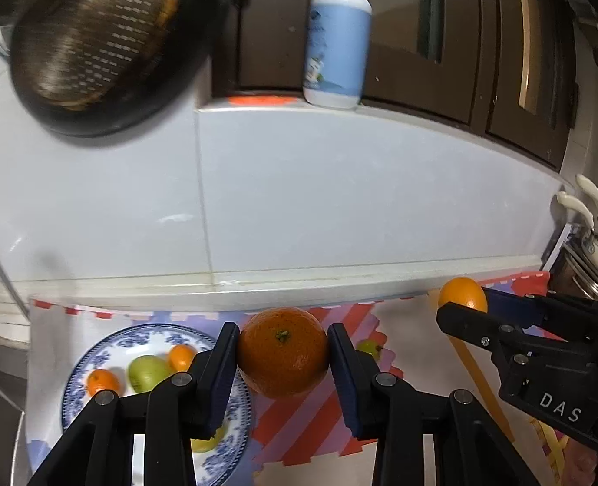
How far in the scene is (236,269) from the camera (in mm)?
299

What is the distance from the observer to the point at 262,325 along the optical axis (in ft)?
0.329

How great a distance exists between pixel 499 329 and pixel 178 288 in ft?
1.002

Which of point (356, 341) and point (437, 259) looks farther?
point (437, 259)

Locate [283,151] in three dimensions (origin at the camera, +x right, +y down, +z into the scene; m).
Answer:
(-0.013, -0.083, 0.233)

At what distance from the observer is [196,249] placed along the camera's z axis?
0.895 ft

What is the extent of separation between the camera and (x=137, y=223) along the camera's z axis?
0.788 feet

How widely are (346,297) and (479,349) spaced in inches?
8.37

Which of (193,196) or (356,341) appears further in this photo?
(356,341)

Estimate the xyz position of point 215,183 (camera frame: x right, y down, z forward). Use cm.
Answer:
(-7.7, -5.6, 23.8)

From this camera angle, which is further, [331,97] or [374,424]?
[331,97]

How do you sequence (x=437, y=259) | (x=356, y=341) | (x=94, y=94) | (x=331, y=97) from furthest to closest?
(x=437, y=259) → (x=356, y=341) → (x=331, y=97) → (x=94, y=94)

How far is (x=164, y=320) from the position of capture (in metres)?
0.282

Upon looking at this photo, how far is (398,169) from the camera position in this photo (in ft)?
0.866

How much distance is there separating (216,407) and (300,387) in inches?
1.39

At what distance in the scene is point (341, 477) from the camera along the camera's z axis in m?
0.166

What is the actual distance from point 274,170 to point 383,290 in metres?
0.212

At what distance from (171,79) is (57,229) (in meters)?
0.216

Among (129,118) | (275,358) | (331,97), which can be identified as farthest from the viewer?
(331,97)

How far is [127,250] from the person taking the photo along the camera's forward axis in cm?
25.4

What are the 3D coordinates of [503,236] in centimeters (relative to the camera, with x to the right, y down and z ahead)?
(35.3, -1.9, 36.4)

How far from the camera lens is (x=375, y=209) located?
0.947ft

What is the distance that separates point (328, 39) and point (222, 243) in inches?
9.04
